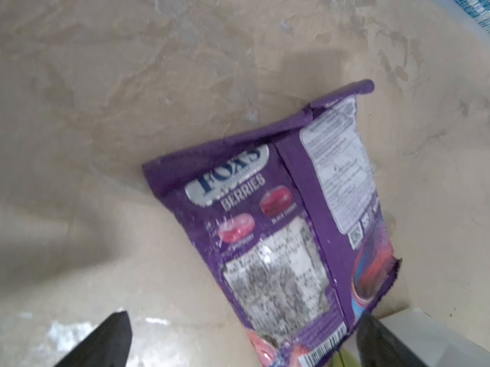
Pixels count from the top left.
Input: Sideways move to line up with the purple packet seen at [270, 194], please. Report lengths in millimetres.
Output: 15 millimetres to the right.
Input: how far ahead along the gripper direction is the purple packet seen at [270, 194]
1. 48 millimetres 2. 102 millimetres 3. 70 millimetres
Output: 1.
